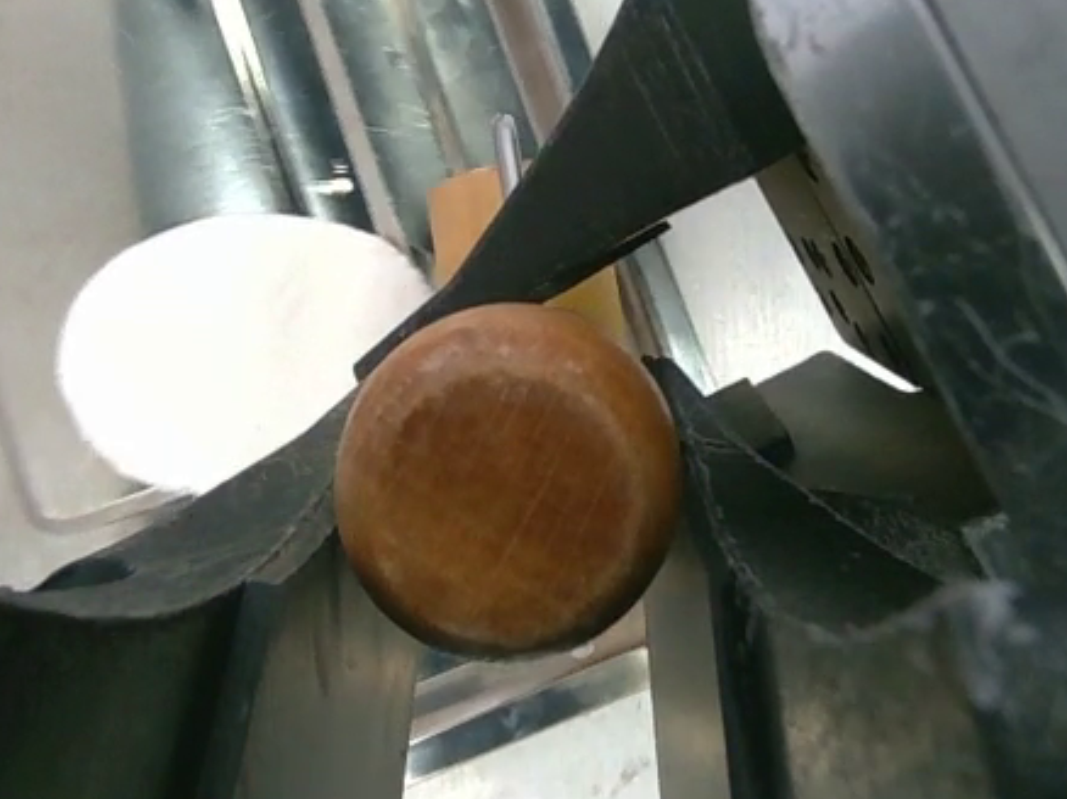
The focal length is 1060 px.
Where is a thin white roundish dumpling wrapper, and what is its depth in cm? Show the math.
Location: (227, 317)
Endpoints: (100, 453), (329, 224)
Apparent size = sqrt((329 - 100)**2 + (453 - 224)**2) = 324 px
Physical size ~ 8.1 cm
Distance = focal length * physical size / apparent size = 1060 * 8.1 / 324 = 26.5 cm
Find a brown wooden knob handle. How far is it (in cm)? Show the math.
Location: (507, 451)
Endpoints: (337, 479), (678, 479)
Apparent size = 678 - 337 = 341 px
Physical size ~ 3.0 cm
Distance = focal length * physical size / apparent size = 1060 * 3.0 / 341 = 9.3 cm
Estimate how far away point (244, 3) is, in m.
0.282
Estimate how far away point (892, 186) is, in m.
0.071
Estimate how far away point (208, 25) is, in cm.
28.0
